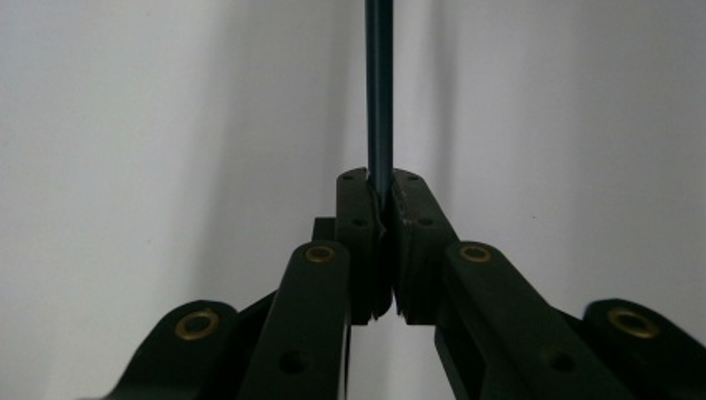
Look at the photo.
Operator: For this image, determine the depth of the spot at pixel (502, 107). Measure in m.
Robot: 0.153 m.
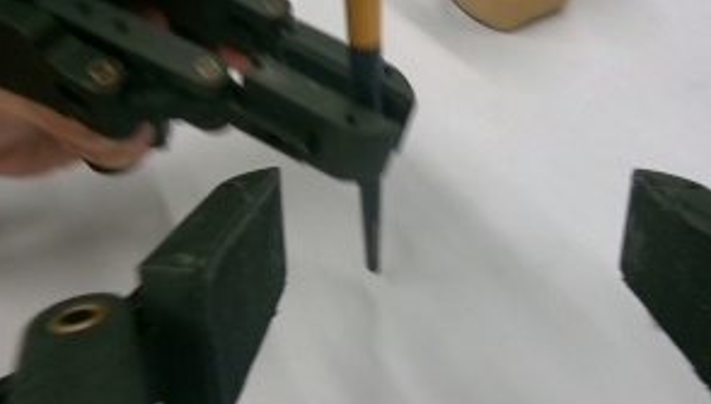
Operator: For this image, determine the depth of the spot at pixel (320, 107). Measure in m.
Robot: 0.125 m.
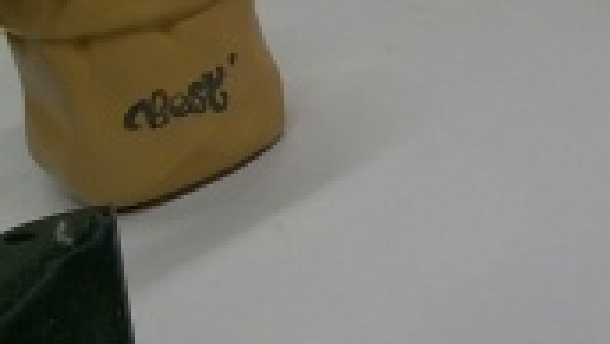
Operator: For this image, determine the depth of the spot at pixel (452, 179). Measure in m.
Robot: 0.245 m.
